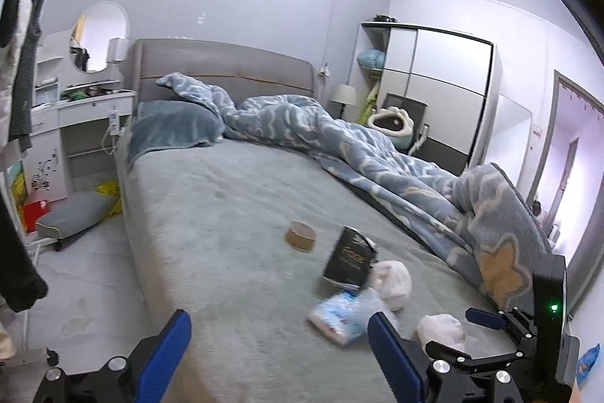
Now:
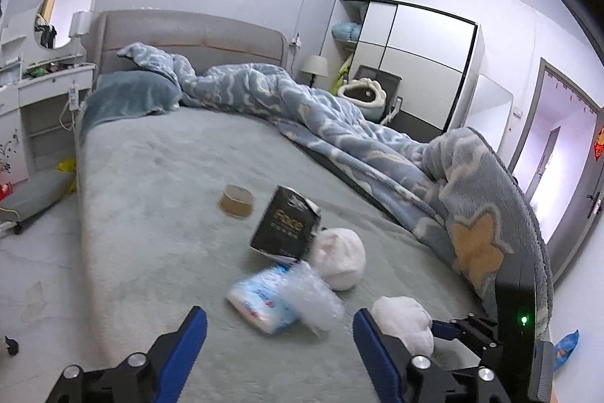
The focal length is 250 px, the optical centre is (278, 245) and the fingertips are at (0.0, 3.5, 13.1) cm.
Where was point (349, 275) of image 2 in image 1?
[399, 298]
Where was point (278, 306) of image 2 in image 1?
[350, 322]
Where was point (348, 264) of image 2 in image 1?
[399, 290]
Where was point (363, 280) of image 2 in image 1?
[409, 302]
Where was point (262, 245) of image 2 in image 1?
[333, 276]
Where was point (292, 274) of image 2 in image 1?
[362, 297]
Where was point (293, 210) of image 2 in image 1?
[356, 246]
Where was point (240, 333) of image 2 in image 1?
[321, 345]
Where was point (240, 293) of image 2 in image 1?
[320, 313]
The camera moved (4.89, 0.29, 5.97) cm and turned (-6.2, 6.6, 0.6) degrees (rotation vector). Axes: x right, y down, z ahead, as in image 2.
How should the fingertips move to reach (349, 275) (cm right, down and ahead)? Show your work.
Match in image 1: (399, 298)
Lens distortion: too large to triangulate
Depth by eye ≈ 25.4 cm
Right of the camera ≈ 7.4 cm
Down from the camera ≈ 3.1 cm
Offset = (right, down, depth) - fingertips = (7.4, 3.1, 25.4) - (0.0, 3.5, 13.1) = (7.4, -0.4, 12.3) cm
Between the fingers? no
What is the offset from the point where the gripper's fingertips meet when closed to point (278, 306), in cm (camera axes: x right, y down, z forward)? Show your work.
Match in image 1: (350, 322)
Lens distortion: too large to triangulate
Depth by eye ≈ 21.1 cm
Right of the camera = (x - centre x) · depth / focal length = (278 - 278) · 21.1 / 250 = 0.0 cm
Down from the camera = (y - centre y) · depth / focal length = (306 - 245) · 21.1 / 250 = 5.1 cm
Offset = (right, down, depth) - fingertips = (0.0, 5.1, 21.1) - (0.0, 3.5, 13.1) = (0.0, 1.6, 8.0) cm
Between the fingers? no
